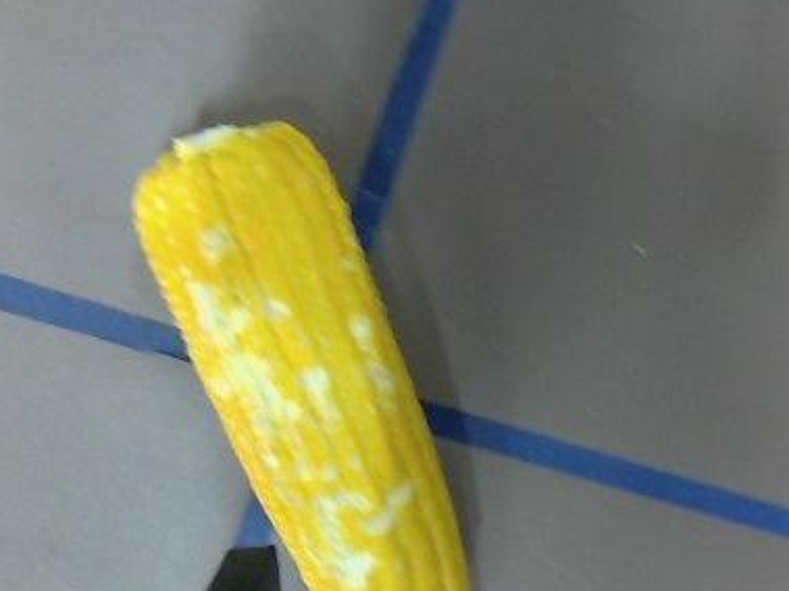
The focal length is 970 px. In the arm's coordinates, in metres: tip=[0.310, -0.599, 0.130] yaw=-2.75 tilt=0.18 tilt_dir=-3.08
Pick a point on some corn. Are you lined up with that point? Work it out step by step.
Corn: pixel (248, 242)
Where the gripper would land: (461, 330)
Gap right in the picture: about -0.057 m
Gap up in the picture: about 0.041 m
Picture right, in the arm's axes = (cos(yaw), sin(yaw)) = (cos(-2.75), sin(-2.75)) = (-0.924, -0.382)
Picture up, in the arm's axes = (-sin(yaw), cos(yaw)) = (0.382, -0.924)
Move = gap right * picture right + gap up * picture up = -0.057 * (-0.924, -0.382) + 0.041 * (0.382, -0.924) = (0.068, -0.016) m
Target = tip + move = (0.310, -0.599) + (0.068, -0.016) = (0.378, -0.615) m
Length of the move = sqrt(0.068^2 + (-0.016)^2) = 0.070 m
Lined up (within 0.02 m)? 0.070 >= 0.02, so no
